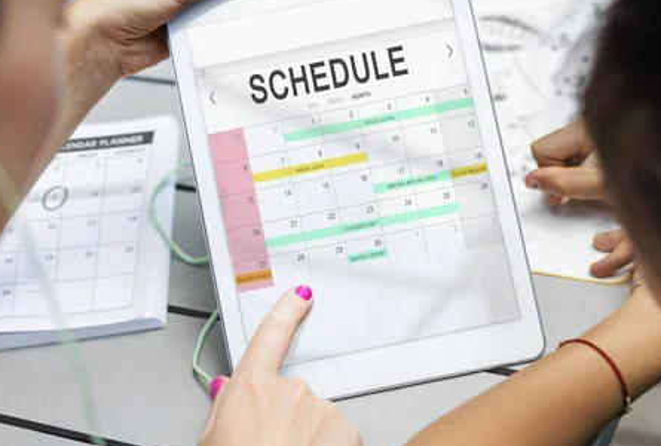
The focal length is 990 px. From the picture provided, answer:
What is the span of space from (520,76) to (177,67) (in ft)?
1.31

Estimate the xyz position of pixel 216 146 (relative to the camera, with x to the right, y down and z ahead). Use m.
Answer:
(-0.09, -0.06, 0.80)

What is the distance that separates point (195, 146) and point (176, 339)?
0.55ft

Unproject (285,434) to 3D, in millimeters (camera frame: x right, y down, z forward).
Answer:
(-31, 147, 686)

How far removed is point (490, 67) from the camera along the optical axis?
3.43 ft

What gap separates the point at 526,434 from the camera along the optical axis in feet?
2.21

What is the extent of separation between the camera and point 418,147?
2.63ft

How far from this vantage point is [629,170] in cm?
53

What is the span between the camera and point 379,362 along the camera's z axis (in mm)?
775

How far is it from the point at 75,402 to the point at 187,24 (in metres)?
0.32

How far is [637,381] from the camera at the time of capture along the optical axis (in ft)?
2.35

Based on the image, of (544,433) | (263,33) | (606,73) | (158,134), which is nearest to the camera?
(606,73)

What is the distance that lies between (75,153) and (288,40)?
0.30 metres

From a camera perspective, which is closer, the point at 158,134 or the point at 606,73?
the point at 606,73

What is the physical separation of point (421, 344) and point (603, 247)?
20cm

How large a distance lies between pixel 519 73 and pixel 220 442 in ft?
1.77

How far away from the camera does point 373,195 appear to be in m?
0.80

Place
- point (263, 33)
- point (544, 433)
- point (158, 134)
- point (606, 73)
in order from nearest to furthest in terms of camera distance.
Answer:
point (606, 73)
point (544, 433)
point (263, 33)
point (158, 134)

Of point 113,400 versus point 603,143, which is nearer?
point 603,143

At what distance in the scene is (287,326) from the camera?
76 cm

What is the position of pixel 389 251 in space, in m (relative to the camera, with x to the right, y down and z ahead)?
(0.05, 0.02, 0.79)

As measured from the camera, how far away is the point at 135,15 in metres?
0.84

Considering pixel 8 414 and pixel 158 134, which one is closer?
pixel 8 414
